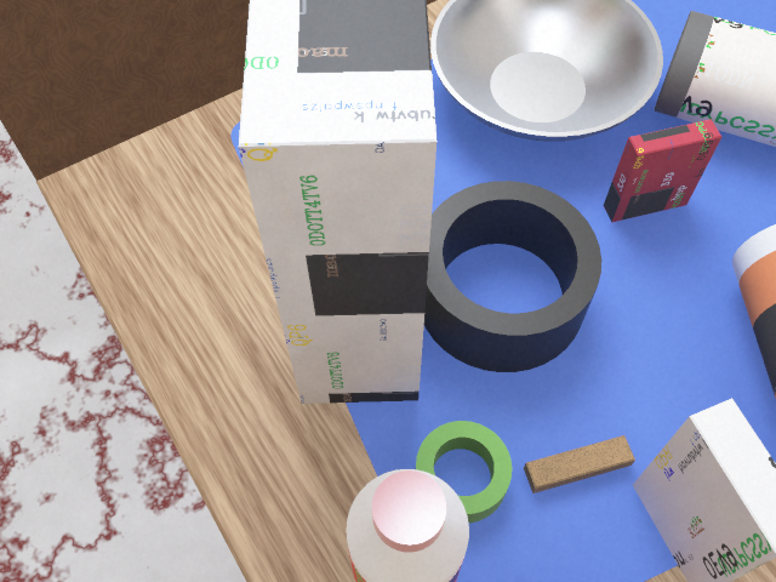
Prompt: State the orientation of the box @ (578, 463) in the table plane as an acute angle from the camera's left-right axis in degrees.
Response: 16

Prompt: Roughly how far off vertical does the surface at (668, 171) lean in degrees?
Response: 0

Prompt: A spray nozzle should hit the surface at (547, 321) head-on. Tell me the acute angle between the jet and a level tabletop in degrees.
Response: 89

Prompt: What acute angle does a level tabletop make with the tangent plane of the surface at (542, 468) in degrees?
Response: 0

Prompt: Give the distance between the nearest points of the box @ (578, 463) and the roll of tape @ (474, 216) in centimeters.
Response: 5

